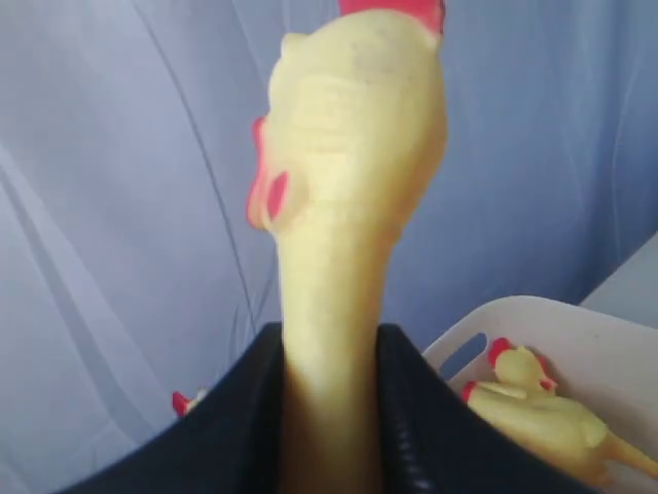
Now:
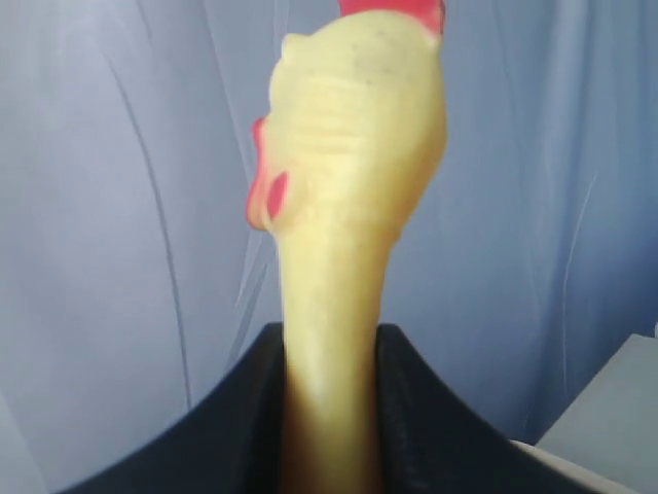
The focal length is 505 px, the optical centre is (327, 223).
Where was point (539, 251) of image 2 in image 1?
[577, 133]
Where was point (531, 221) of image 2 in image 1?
[565, 103]
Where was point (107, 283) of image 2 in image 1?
[161, 196]
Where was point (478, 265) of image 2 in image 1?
[509, 153]
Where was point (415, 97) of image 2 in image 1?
moved
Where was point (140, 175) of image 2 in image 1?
[171, 102]
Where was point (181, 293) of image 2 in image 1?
[223, 201]
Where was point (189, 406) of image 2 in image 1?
[246, 293]
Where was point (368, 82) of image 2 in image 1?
moved
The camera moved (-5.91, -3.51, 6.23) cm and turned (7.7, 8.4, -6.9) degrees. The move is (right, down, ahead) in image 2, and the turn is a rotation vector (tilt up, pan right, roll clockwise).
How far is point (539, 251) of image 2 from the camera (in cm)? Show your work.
In image 1: (577, 133)
Lens distortion: small
Corrected for the turn = (577, 133) rotated by (-7.7, -8.4, 6.9) degrees = (493, 229)
Disparity in x = 493 − 539 = -46 px
Pixels from centre = 493 − 327 = 166 px
Depth = (focal length × move right − pixels from centre × move ahead) ÷ disparity = (505 × (-5.91) − 166 × 6.23) ÷ (-46) = (-2984.55 − 1034.18) ÷ (-46) = -4018.73 ÷ (-46) = 87.4 cm
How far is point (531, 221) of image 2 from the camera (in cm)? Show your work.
In image 1: (565, 103)
Lens distortion: small
Corrected for the turn = (565, 103) rotated by (-7.7, -8.4, 6.9) degrees = (484, 200)
Disparity in x = 484 − 531 = -47 px
Pixels from centre = 484 − 327 = 157 px
Depth = (focal length × move right − pixels from centre × move ahead) ÷ disparity = (505 × (-5.91) − 157 × 6.23) ÷ (-47) = (-2984.55 − 978.11) ÷ (-47) = -3962.66 ÷ (-47) = 84.3 cm
